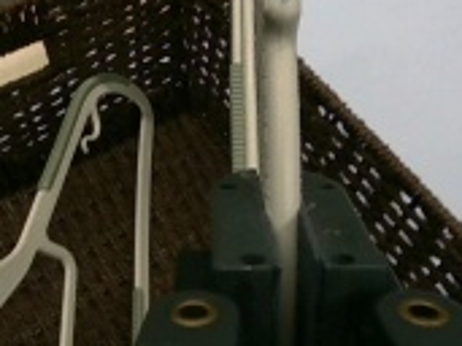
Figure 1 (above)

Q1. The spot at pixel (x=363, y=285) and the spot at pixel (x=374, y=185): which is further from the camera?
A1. spot at pixel (x=374, y=185)

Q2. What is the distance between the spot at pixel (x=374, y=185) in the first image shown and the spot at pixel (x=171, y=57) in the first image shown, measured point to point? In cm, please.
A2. 16.9

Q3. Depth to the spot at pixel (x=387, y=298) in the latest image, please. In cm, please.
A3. 7.4

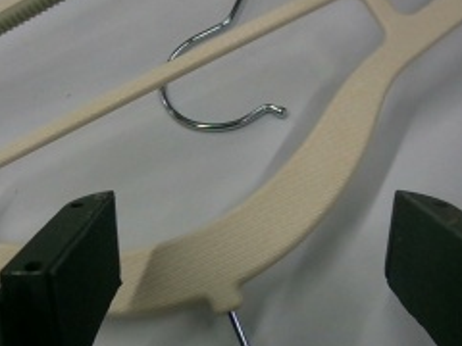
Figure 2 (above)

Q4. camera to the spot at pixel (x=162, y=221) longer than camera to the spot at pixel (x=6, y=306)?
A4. yes

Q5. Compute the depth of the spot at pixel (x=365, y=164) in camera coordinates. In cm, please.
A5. 13.6

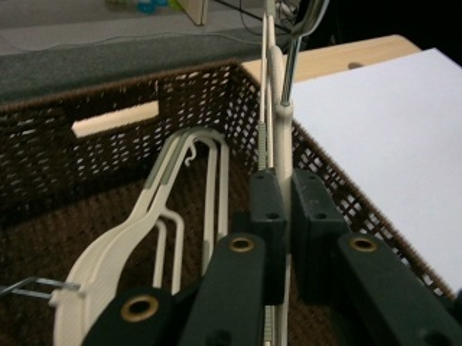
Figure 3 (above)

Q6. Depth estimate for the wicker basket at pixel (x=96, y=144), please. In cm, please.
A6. 30.6

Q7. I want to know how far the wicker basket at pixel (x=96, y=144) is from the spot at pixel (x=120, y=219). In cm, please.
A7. 7.6

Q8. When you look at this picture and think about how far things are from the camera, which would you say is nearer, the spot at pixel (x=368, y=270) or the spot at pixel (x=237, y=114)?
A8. spot at pixel (x=368, y=270)

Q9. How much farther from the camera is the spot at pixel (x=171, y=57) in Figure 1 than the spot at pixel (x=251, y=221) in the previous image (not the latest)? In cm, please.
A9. 25.1

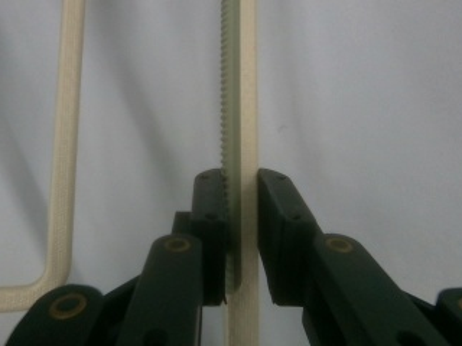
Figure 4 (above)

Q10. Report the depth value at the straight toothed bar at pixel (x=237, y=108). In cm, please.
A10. 8.5

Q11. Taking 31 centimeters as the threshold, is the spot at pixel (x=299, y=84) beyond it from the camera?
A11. no

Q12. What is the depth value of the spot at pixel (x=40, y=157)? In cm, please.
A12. 15.3

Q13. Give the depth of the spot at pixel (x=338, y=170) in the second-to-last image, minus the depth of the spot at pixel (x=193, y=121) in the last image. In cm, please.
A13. 10.9

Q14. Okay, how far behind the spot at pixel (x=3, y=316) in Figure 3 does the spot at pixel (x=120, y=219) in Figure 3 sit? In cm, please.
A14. 8.5

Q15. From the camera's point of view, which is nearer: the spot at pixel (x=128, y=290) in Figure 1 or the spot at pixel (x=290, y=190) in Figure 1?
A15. spot at pixel (x=290, y=190) in Figure 1

